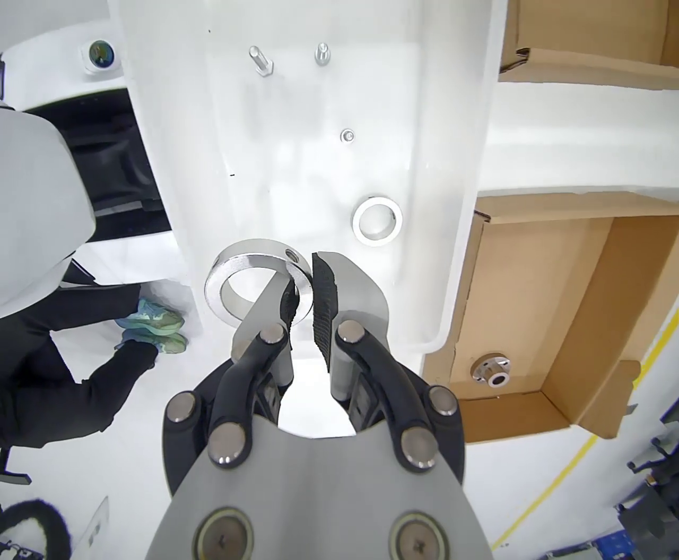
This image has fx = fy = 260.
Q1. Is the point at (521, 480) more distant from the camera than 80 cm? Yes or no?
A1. Yes

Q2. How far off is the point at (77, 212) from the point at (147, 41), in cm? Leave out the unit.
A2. 24.0

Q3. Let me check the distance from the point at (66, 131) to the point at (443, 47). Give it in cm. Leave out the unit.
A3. 74.5

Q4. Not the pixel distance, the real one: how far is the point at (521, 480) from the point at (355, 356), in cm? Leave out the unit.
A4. 249.3

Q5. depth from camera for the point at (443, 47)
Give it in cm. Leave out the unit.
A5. 19.4

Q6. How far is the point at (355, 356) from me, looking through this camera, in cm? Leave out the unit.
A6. 8.2

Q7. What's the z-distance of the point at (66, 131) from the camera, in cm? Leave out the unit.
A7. 51.2

